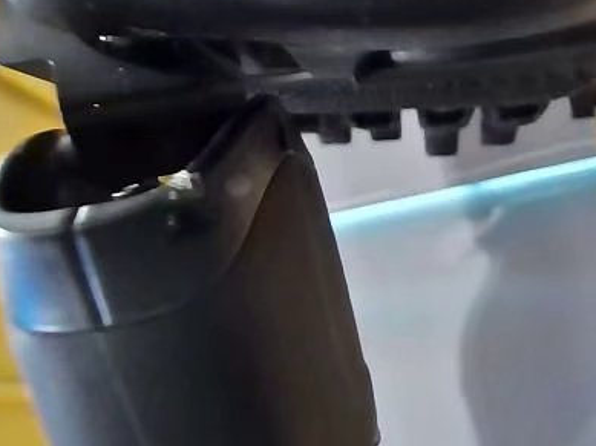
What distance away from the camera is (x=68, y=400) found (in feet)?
0.191

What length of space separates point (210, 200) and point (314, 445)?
0.122 feet

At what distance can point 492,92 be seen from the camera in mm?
57

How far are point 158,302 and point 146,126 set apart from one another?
0.025 m

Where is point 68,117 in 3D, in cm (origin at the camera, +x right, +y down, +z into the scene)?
(-3.0, -1.4, 6.5)

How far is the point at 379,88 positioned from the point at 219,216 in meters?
0.027

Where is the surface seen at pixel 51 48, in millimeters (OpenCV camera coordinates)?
(-31, -22, 63)

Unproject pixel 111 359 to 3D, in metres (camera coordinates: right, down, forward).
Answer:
(-0.019, 0.014, 0.054)

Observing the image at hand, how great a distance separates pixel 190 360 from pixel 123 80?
0.036m

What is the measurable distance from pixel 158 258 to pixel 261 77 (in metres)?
0.026

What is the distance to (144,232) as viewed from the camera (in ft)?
0.164

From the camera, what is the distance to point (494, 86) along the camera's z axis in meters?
0.056

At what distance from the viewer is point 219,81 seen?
6.1 cm

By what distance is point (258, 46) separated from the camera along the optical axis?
0.181 ft

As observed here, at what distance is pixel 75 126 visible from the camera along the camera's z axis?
6.5cm

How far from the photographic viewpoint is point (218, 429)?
0.057m

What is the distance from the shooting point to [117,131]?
64 millimetres
